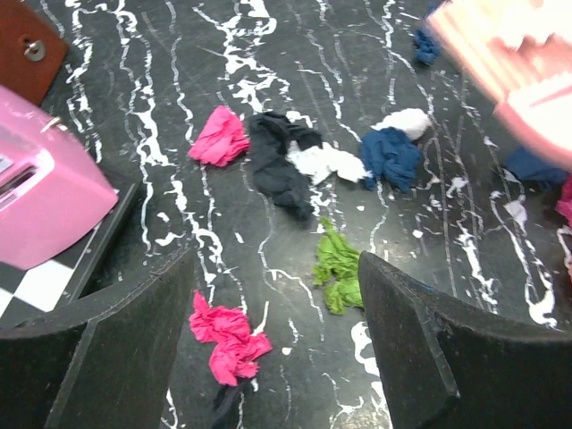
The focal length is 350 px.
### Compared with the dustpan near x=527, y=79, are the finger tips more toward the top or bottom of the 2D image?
The finger tips are closer to the bottom edge than the dustpan near x=527, y=79.

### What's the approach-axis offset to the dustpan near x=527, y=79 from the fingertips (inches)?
About 2.7 in, forward only.

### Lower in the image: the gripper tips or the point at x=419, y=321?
In the image, the point at x=419, y=321 appears lower than the gripper tips.

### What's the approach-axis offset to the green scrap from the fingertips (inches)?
About 2.7 in, forward only.

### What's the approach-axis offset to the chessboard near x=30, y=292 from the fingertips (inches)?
About 1.8 in, forward only.

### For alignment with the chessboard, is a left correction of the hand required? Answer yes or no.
yes

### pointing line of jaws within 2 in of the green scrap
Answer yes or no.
no

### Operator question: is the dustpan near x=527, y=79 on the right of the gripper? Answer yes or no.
yes

